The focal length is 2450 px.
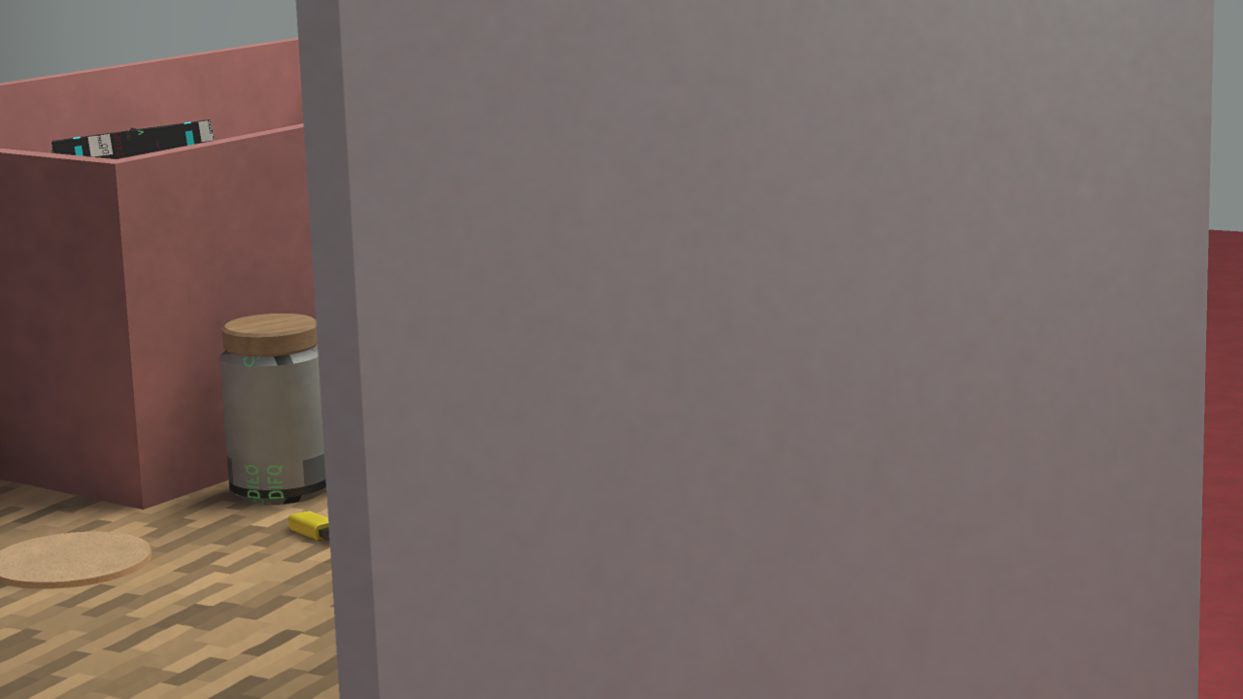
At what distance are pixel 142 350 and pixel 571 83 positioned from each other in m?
0.53

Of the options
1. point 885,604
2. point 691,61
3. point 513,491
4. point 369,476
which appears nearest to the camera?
point 369,476

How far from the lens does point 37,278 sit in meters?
1.56

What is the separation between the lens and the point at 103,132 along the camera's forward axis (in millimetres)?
1992

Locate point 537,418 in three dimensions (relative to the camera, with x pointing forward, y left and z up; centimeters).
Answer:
(109.5, 3.8, -3.1)

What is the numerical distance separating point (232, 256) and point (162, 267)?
0.06m

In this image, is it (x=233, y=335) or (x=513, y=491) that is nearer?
(x=513, y=491)

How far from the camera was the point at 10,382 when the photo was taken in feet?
5.24

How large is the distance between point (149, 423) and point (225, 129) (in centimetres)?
61.2

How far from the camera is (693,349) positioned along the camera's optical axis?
1228 mm

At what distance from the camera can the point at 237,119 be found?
2.11 metres

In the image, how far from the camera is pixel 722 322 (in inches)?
49.37

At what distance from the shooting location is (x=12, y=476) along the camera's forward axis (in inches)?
63.59

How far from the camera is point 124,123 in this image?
2010mm

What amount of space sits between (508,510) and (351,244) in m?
0.17

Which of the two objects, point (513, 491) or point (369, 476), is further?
point (513, 491)

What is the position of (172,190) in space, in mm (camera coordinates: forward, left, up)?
(1534, 281, 99)
